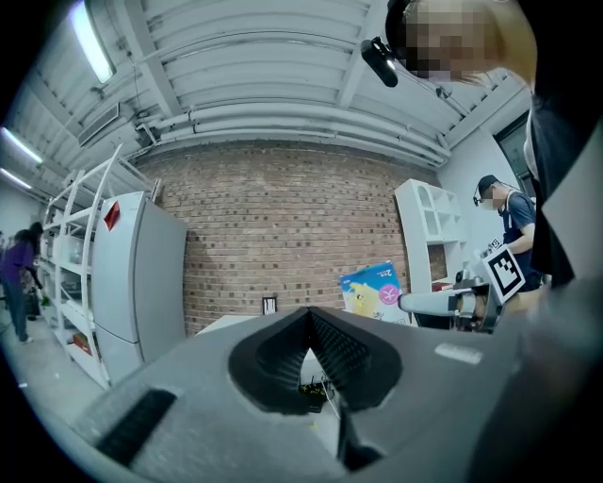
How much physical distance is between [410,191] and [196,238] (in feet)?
6.72

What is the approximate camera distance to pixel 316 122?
3.950 feet

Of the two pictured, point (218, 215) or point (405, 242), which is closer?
point (218, 215)

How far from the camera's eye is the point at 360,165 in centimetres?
148.8

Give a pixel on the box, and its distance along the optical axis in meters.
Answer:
[376,288], 0.199 meters

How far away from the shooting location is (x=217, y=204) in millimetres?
1165

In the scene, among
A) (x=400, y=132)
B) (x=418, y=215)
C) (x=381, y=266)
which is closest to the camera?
(x=381, y=266)

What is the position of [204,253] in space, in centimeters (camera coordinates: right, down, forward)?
(-84.0, 11.6, 106.6)

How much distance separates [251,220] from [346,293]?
113.0 cm

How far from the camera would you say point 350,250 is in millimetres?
1252

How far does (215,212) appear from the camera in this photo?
3.765 feet

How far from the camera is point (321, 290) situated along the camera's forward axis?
3.756ft

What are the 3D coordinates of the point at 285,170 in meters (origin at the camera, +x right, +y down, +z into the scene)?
(-0.187, -0.692, 1.329)

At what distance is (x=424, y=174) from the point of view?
1.69 m

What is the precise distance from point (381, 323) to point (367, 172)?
178.0cm

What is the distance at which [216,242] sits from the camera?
1098 millimetres

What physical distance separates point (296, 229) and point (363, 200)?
0.77 m

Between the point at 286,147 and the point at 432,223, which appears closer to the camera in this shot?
the point at 432,223
